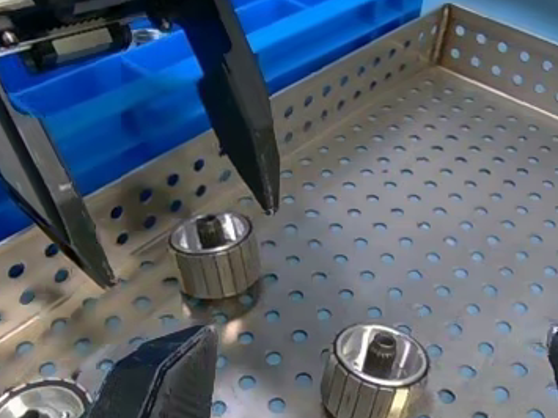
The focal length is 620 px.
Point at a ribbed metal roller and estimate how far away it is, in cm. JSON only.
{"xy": [216, 250], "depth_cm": 24.0}
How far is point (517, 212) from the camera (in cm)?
30.4
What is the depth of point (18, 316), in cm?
23.8
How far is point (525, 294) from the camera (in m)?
0.269
